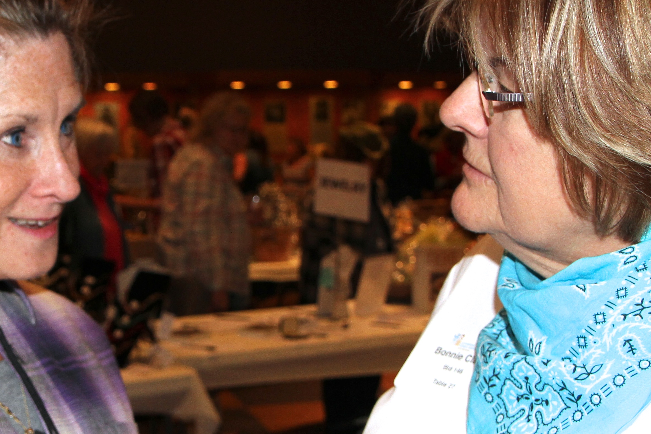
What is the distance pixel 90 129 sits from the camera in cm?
541

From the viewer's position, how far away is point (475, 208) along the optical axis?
1049mm

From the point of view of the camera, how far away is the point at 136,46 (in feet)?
31.5

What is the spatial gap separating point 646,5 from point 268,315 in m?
3.90

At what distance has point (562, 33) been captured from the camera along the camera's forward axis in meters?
0.92

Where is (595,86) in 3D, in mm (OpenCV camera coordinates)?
(241, -118, 915)

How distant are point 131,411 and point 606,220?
87 centimetres

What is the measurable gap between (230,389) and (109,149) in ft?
7.26

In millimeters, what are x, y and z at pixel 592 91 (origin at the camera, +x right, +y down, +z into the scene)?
(240, -113, 916)

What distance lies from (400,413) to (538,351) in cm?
21

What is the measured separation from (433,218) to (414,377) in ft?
13.8

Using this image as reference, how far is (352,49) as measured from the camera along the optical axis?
10.6 meters

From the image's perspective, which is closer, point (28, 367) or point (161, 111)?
point (28, 367)

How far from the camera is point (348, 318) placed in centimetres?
463

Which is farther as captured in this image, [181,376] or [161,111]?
[161,111]

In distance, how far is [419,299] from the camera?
489 centimetres

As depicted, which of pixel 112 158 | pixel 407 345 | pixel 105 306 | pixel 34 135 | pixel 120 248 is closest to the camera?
pixel 34 135

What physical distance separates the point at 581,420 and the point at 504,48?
1.22 ft

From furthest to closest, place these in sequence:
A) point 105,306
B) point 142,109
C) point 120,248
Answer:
point 142,109 → point 120,248 → point 105,306

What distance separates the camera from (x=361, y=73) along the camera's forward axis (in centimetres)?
1099

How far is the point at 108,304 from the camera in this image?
147 inches

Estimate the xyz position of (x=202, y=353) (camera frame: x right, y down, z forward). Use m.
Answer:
(-0.51, 0.57, 3.83)
